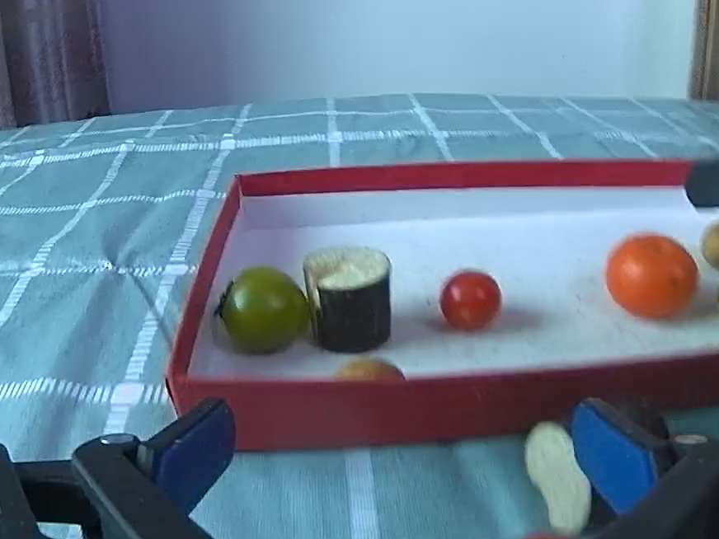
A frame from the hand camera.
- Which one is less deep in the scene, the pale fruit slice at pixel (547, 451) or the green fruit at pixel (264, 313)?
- the pale fruit slice
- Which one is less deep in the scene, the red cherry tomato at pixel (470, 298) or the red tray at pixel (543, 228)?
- the red cherry tomato
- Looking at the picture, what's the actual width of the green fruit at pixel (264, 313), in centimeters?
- 3.5 cm
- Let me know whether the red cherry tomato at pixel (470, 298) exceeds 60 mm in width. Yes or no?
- no
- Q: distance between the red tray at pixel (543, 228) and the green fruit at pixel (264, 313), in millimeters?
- 189 mm
